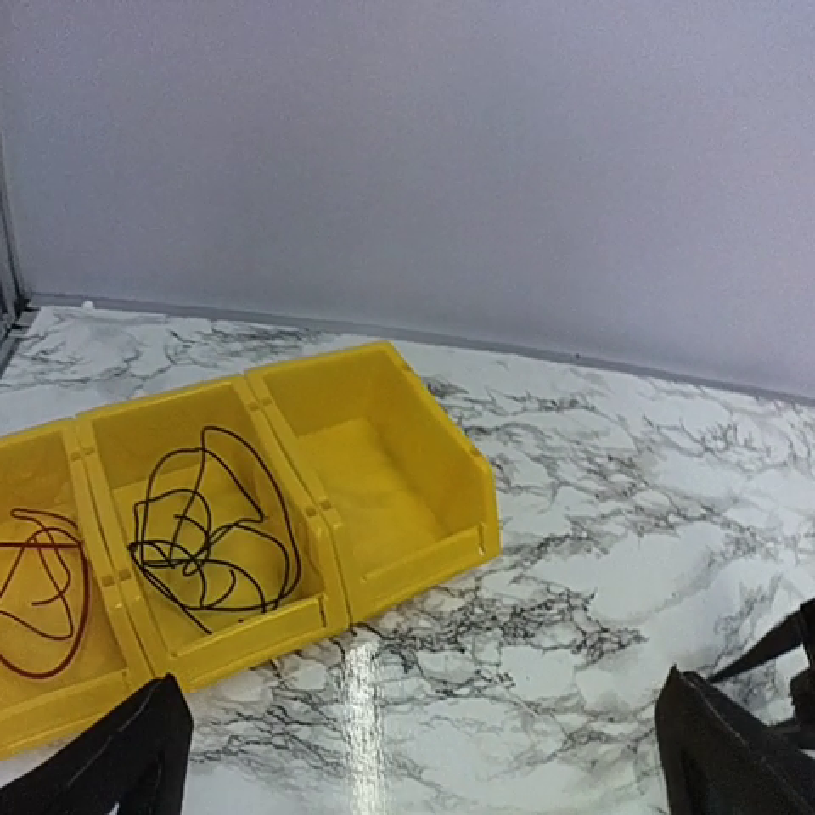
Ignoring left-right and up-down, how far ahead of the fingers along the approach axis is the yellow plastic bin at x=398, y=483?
32.4 centimetres
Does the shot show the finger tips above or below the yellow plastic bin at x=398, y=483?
below
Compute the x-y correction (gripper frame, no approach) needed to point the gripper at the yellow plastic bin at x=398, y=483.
1.7 centimetres to the left, 14.5 centimetres down
